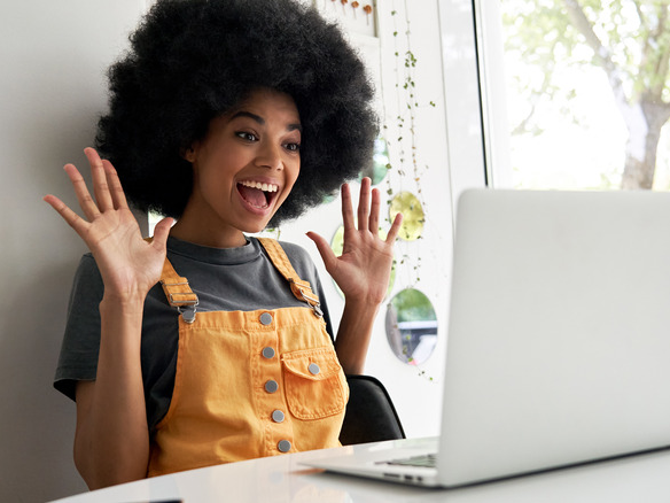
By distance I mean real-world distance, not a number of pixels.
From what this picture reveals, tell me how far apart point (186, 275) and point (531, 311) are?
921 millimetres

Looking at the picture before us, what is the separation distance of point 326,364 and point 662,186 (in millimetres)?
2018

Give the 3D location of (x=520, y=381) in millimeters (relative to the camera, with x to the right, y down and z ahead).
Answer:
(169, 118, 705)

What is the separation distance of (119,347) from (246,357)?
25cm

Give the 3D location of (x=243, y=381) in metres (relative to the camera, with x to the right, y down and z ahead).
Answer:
(-0.16, 0.23, 1.39)

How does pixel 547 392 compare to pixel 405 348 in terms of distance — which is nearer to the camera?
pixel 547 392

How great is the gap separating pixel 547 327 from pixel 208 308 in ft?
2.81

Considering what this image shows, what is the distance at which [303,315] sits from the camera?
60.6 inches

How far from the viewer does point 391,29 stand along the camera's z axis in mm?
2623

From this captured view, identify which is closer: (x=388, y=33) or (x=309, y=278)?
(x=309, y=278)

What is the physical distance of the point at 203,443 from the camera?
1346 mm

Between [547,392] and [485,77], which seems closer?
[547,392]

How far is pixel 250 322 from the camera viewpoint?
143 centimetres

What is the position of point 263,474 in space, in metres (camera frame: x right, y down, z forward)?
(-0.08, 0.24, 0.85)

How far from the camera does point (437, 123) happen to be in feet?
9.01

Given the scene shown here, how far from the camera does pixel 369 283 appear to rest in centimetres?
170

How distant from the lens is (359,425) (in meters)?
1.55

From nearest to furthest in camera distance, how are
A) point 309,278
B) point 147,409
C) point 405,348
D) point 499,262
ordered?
point 499,262 < point 147,409 < point 309,278 < point 405,348

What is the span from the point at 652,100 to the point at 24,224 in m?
2.46

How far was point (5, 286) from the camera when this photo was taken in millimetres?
1340

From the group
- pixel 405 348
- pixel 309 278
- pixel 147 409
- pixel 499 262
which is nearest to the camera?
pixel 499 262

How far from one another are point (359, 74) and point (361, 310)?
0.54 metres

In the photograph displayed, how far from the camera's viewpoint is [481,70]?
3046mm
